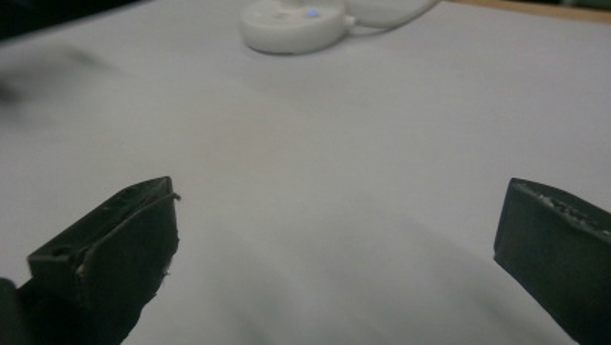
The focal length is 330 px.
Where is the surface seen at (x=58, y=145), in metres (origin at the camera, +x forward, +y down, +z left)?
(0.253, -0.021, 0.194)

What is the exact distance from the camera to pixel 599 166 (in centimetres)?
18.7

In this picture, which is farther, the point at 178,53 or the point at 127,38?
the point at 127,38

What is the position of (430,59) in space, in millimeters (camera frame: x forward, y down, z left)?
(298, -103, -114)

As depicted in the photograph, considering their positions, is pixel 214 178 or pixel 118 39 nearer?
pixel 214 178

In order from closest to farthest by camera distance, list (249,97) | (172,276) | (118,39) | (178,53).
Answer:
(172,276) → (249,97) → (178,53) → (118,39)

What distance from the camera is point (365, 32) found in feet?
1.164

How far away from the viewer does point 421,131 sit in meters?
0.223

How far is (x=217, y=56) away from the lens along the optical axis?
34.7 centimetres

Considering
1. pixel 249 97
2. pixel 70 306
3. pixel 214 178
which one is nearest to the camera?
pixel 70 306

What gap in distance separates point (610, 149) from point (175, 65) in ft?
1.186

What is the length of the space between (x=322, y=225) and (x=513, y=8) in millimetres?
367

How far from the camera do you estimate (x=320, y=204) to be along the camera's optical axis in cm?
18.5

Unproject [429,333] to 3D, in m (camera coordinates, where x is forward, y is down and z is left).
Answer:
(0.131, 0.064, -0.049)

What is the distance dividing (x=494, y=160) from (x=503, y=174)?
0.012m

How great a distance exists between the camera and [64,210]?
201 mm

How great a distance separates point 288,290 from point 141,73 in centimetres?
29.3

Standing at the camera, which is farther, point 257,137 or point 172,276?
point 257,137

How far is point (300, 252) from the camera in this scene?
16.4 centimetres

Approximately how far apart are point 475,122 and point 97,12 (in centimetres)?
58.3

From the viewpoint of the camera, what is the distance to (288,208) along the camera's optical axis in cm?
18.5

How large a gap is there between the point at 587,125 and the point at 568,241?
0.199 meters

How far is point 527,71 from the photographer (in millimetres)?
267
